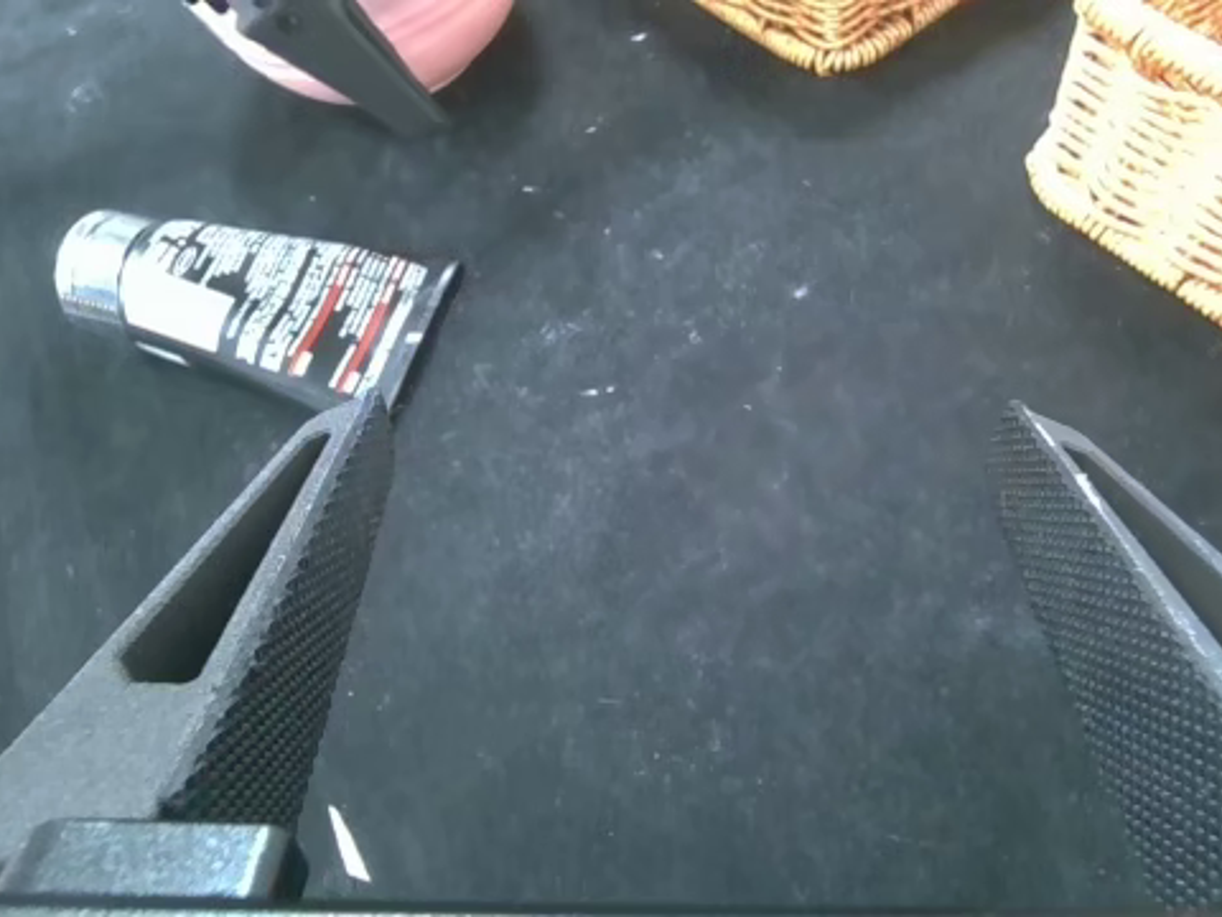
Sanity check: how long is the black tube seen at 253,294 really (millimetres)?
128 mm
